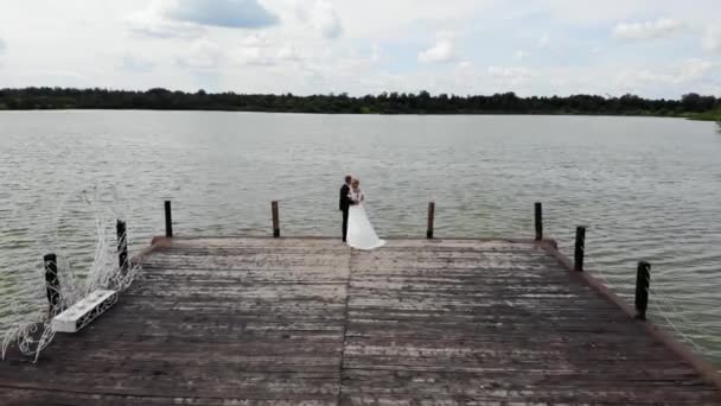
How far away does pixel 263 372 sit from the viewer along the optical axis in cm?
759

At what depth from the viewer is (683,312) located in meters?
14.3

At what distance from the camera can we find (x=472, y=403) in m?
6.89

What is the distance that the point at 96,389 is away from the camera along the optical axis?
23.3 ft

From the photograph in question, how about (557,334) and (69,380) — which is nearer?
(69,380)

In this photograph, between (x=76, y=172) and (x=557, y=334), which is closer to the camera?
(x=557, y=334)

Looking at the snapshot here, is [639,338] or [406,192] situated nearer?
[639,338]

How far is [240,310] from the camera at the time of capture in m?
9.93

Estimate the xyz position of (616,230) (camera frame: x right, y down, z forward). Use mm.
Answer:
(10912, 1190, 23156)

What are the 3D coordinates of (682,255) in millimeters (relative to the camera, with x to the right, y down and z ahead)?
(11522, 1888, 19406)

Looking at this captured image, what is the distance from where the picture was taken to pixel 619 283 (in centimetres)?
1611

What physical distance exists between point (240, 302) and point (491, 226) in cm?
1613

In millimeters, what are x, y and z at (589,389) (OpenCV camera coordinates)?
(3045, 2478, 7195)

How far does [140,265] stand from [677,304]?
46.0ft

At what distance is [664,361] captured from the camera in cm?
796

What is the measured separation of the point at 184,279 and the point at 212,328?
2.91m

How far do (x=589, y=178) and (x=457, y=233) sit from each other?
21.6 meters

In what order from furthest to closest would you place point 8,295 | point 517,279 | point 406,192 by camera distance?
point 406,192, point 8,295, point 517,279

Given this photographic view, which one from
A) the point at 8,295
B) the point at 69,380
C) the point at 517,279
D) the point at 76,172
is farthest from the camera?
the point at 76,172

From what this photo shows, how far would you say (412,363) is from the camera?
25.8 ft

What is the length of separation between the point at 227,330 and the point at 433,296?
406cm

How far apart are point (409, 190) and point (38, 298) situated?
22.9 meters

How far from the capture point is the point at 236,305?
33.4 ft
